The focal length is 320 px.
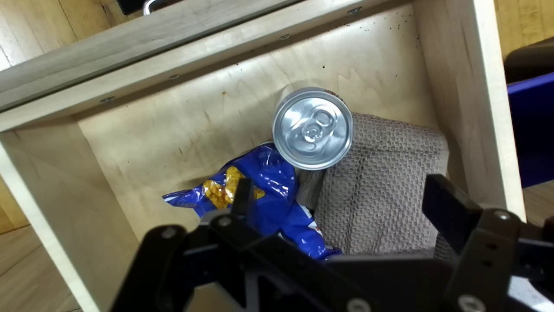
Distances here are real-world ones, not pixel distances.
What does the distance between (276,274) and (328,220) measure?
23.0cm

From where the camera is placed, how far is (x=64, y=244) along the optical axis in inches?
10.30

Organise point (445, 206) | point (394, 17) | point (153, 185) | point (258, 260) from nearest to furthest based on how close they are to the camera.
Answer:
1. point (258, 260)
2. point (445, 206)
3. point (394, 17)
4. point (153, 185)

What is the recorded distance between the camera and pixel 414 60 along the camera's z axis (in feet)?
0.98

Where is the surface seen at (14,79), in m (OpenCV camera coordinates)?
(-0.174, -0.050, 0.209)

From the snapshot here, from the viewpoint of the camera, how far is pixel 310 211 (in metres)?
0.31

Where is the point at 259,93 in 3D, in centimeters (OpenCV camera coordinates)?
(-1.9, -6.1, 31.0)

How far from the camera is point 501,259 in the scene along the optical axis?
0.09 metres

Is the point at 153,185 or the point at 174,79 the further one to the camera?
the point at 153,185

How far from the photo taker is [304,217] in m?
0.31

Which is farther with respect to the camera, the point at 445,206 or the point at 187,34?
the point at 187,34

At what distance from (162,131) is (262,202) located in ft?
0.43

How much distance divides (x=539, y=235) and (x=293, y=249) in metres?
0.09

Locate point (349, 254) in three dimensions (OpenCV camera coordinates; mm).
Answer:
(68, 96, 310)

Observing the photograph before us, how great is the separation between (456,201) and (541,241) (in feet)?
0.10

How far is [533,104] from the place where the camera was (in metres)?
0.60

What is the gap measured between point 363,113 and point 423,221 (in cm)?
10.9

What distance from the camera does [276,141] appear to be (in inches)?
8.63

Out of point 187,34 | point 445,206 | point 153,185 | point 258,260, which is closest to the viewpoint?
point 258,260

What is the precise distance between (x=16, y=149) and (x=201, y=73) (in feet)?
0.52

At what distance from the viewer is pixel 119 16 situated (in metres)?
0.96

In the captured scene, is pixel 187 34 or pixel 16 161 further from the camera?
pixel 16 161

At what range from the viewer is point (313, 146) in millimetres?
219
